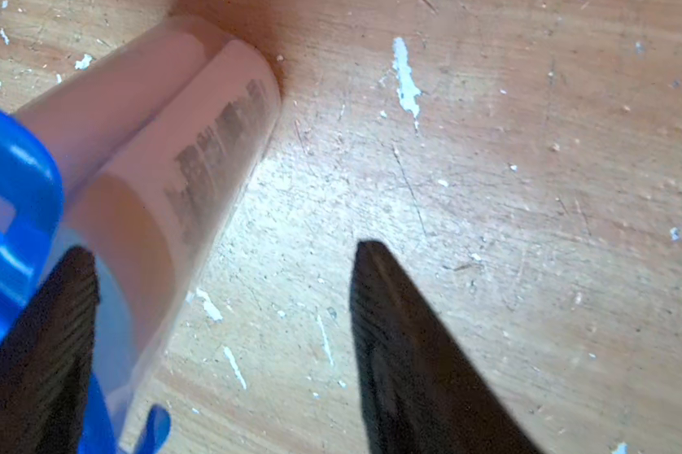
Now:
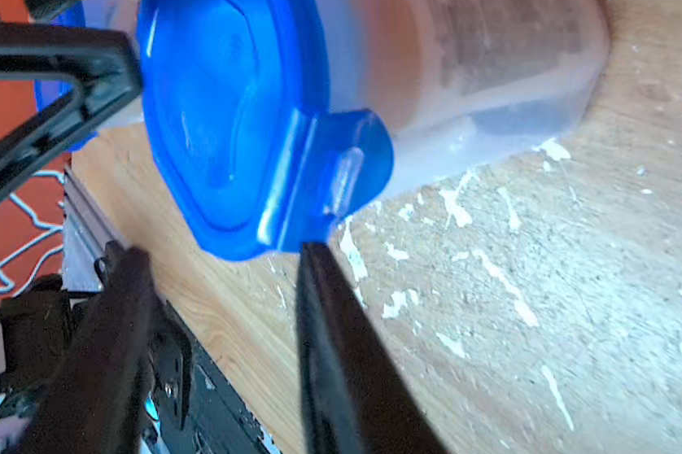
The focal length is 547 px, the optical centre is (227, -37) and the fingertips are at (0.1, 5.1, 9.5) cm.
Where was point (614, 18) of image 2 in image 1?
[283, 78]
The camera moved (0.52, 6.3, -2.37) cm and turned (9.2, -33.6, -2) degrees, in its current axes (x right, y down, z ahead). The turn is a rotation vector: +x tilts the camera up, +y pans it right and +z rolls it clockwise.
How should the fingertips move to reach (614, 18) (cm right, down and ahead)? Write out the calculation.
In image 1: (283, 78)
Lens distortion: small
Corrected for the turn = (283, 78) rotated by (-9.2, 33.6, 2) degrees = (686, 236)
Parallax in y = 236 - 18 = 218 px
Pixels from centre = 236 - (-37) = 273 px
Depth = (focal length * move down - pixels from centre * move ahead) / parallax = (547 * 6.3 - 273 * (-2.37)) / 218 = (3446.1 - (-647.01)) / 218 = 4093.11 / 218 = 18.8 cm
Right of the camera = (x - centre x) * depth / focal length = (614 - 227) * 18.8 / 547 = 13.3 cm
Down from the camera = (y - centre y) * depth / focal length = (18 - (-37)) * 18.8 / 547 = 1.9 cm
Offset = (right, down, depth) - fingertips = (13.3, 1.9, 18.8) - (0.1, 5.1, 9.5) = (13.2, -3.2, 9.3) cm
Between the fingers? no
